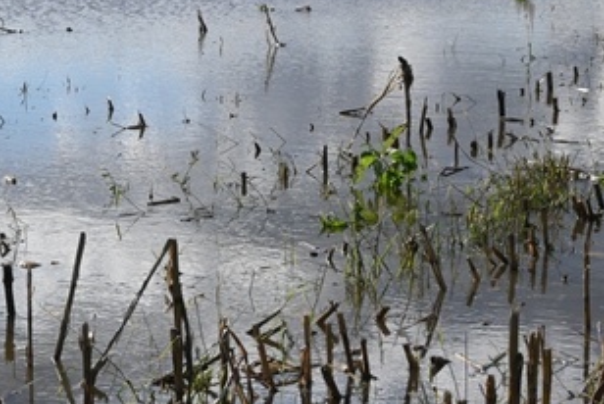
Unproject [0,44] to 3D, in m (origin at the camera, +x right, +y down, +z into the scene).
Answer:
(-2.51, -1.32, 13.16)

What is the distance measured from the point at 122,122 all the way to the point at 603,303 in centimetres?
428

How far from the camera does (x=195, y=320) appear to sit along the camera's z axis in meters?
6.13

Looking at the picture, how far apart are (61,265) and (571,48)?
644 centimetres

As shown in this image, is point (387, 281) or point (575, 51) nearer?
point (387, 281)

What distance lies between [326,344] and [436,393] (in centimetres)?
51

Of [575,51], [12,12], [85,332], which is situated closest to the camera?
[85,332]

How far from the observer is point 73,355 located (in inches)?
232

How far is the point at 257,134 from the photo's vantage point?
9.54m

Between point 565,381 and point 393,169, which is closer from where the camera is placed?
point 565,381

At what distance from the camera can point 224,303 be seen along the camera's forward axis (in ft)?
21.1

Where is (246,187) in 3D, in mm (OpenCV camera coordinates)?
(-285, -75, 8130)

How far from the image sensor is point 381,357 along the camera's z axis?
5844mm

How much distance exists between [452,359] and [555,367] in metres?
0.40

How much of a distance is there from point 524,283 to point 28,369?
218 centimetres

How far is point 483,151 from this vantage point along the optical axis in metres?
9.03

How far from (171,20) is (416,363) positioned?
9179 mm

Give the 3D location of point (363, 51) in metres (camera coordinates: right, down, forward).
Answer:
(0.47, -1.14, 12.21)

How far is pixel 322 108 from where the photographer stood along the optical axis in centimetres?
1023

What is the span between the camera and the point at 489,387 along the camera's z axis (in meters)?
4.35

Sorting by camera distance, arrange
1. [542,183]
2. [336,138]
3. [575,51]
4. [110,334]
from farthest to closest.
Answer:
[575,51], [336,138], [542,183], [110,334]

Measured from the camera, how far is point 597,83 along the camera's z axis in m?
11.0

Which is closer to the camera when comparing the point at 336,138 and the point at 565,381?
the point at 565,381
